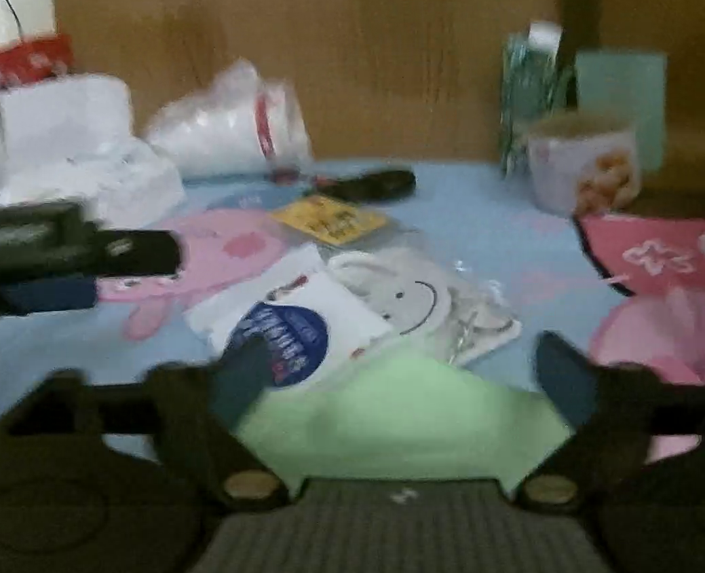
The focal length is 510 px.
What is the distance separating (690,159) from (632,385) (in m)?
0.391

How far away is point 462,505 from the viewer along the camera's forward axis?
2.19 inches

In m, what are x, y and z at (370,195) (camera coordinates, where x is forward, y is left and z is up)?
(0.376, -0.013, 0.068)

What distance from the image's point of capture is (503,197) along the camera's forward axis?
35.6 cm

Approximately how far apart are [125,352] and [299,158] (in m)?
0.274

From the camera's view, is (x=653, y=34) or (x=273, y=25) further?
(x=273, y=25)

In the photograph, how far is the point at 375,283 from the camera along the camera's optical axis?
248 millimetres

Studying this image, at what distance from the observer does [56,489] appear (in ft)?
0.180

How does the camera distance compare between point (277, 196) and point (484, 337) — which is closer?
point (484, 337)

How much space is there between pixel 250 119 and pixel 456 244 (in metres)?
0.247

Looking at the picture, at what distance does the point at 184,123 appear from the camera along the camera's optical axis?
1.489ft

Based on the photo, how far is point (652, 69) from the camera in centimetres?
33.0

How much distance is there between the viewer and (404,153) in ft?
1.711

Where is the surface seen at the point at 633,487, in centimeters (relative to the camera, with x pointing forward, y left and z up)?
(5.3, -3.4, -2.7)

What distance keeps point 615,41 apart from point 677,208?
0.635 feet

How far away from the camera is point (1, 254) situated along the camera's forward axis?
0.129 m

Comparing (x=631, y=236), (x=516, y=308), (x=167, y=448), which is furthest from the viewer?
(x=631, y=236)

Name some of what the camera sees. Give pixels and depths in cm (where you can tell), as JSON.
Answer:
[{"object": "white-and-blue pouch", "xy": [291, 320]}, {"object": "light green cloth", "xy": [406, 415]}, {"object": "white smiley pouch", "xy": [413, 299], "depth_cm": 23.1}]
